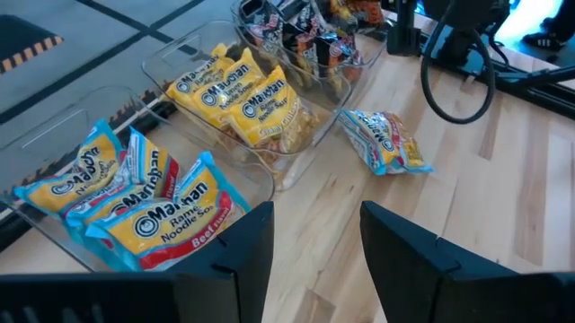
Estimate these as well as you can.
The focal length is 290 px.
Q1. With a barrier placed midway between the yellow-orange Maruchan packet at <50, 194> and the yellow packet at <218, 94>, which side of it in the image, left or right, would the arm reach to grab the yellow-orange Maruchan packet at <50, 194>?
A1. Left

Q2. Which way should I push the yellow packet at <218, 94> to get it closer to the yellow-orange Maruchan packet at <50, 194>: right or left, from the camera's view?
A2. Left

